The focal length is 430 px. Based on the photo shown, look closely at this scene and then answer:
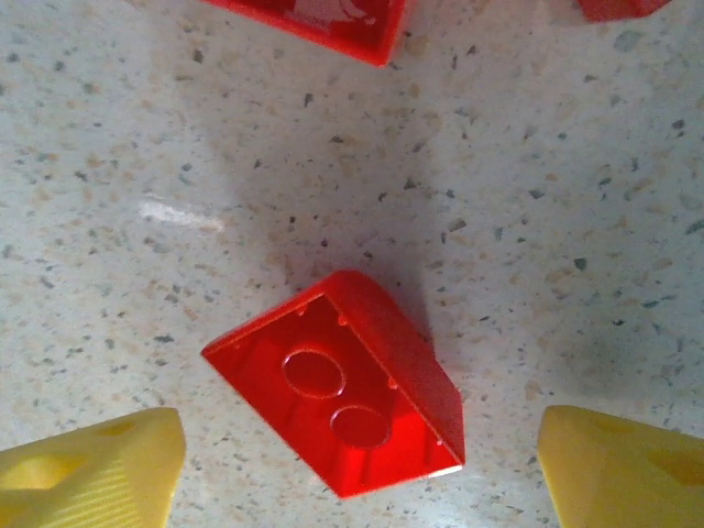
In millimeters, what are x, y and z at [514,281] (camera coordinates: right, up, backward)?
(34, -3, -90)

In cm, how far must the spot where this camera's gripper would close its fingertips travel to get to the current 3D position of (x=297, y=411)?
1.5

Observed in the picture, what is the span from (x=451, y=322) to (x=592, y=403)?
4.0cm

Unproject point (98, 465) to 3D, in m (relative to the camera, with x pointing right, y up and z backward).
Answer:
(-0.040, -0.031, -0.066)

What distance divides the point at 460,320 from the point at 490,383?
0.78 inches

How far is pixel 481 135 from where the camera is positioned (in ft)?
0.256

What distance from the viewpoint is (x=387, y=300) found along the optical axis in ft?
0.312

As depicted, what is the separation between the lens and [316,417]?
98 mm

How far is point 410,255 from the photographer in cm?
9.2

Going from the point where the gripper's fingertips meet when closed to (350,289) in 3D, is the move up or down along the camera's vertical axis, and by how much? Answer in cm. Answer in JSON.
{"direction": "up", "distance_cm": 3.0}

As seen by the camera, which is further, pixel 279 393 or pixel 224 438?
pixel 224 438

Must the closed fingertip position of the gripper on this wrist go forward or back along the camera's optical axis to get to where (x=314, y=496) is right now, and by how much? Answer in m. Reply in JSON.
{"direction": "forward", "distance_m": 0.044}

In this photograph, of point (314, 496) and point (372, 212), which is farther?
point (314, 496)

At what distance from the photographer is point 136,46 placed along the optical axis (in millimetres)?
81

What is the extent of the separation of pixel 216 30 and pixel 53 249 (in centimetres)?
7.0

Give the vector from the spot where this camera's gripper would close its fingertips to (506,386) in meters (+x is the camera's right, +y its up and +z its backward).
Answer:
(0.036, 0.006, -0.011)

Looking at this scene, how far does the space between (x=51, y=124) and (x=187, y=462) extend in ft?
0.350

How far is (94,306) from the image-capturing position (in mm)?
114

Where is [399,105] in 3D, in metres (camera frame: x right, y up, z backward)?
(0.008, 0.030, -0.078)

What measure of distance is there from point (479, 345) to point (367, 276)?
31 mm

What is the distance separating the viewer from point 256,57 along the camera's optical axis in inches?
3.08

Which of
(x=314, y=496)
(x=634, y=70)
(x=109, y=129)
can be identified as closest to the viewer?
(x=634, y=70)

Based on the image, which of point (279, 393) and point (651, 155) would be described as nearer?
point (651, 155)

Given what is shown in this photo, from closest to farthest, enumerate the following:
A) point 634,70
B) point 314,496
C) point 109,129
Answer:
point 634,70 < point 109,129 < point 314,496

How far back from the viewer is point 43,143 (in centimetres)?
9.4

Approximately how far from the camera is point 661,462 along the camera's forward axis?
70mm
